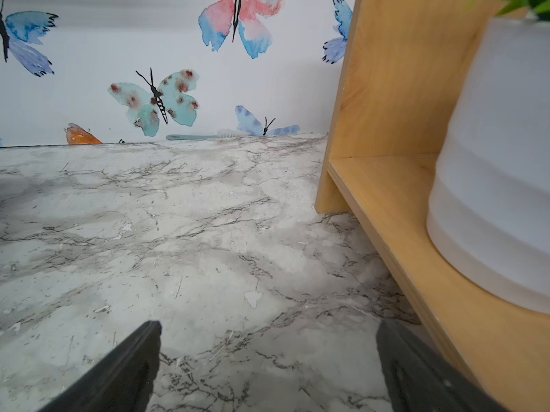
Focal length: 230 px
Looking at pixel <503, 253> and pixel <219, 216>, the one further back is pixel <219, 216>.
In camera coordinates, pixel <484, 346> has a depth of 0.12 meters.
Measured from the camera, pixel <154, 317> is 0.19 meters away.
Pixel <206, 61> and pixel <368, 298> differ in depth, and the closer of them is pixel <368, 298>.
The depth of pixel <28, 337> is 0.17 meters.
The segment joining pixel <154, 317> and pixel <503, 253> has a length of 0.24 meters.
